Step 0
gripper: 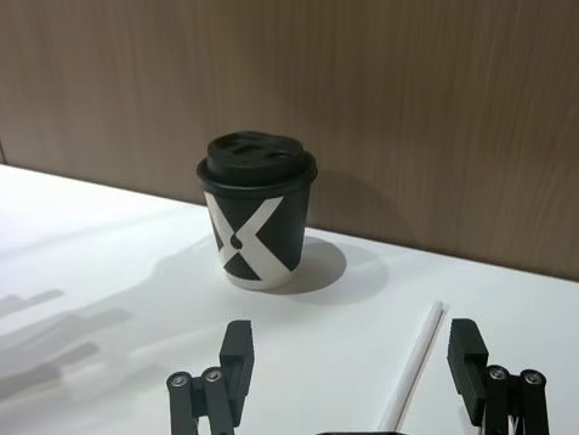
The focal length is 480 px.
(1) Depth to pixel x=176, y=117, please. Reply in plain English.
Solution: 19.4in.
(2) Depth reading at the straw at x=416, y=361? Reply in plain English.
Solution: Around 12.3in.
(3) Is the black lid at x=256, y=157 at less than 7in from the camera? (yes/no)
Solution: No.
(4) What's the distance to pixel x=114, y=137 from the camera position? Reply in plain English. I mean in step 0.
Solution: I'd say 21.4in.
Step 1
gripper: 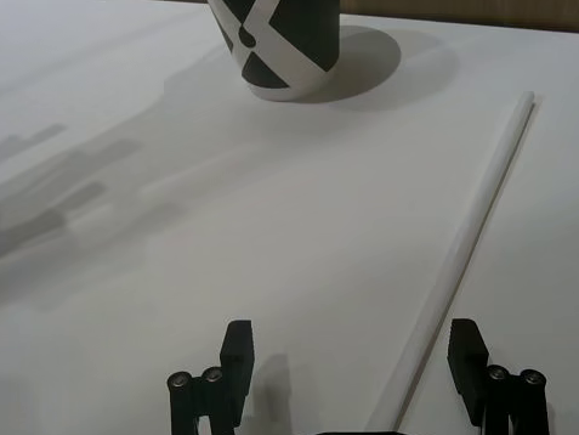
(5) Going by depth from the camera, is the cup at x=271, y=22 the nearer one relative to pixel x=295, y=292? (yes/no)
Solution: No.
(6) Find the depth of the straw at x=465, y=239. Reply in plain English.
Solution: Roughly 8.4in from the viewpoint.
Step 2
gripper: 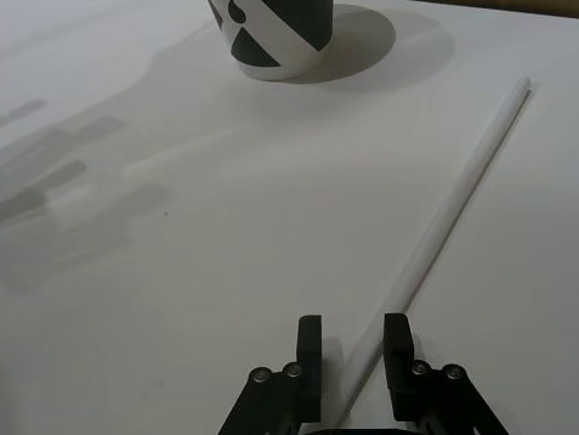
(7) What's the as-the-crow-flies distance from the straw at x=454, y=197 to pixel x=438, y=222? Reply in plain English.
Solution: roughly 0.7in
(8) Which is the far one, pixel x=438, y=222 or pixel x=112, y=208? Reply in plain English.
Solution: Pixel x=112, y=208 is deeper.
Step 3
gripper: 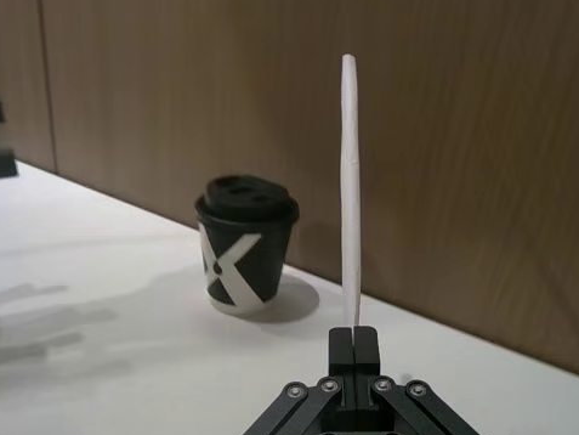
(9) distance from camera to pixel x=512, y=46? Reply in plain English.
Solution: I'd estimate 13.6in.
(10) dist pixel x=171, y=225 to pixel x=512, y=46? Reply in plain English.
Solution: About 16.8in, straight-line.
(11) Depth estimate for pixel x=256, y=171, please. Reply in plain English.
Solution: The camera is 20.5in from pixel x=256, y=171.
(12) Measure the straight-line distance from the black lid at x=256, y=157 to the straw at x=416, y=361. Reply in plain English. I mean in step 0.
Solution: I get 7.1in.
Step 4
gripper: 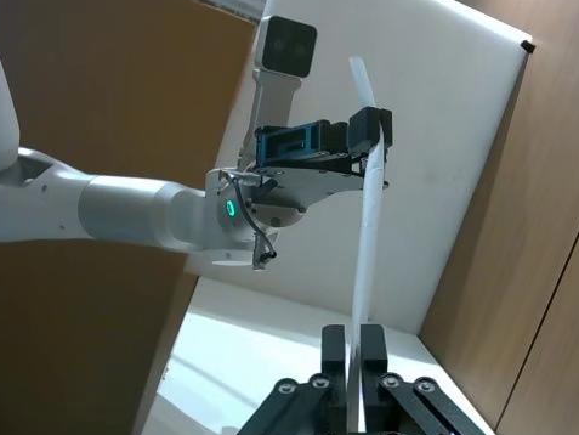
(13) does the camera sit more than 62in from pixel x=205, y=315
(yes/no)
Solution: No.
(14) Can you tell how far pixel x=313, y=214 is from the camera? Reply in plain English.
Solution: 38.2in from the camera.
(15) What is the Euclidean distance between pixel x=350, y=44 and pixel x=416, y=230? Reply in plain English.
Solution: Around 15.6in, point to point.
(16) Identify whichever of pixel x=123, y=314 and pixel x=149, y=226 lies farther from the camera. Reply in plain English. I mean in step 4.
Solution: Farther: pixel x=123, y=314
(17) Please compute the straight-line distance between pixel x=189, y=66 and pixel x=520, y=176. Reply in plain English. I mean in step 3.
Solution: Around 14.1in.
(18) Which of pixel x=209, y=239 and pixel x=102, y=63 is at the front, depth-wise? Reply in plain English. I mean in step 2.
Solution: Pixel x=209, y=239 is nearer.
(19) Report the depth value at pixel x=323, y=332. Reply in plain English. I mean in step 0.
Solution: About 13.4in from the camera.
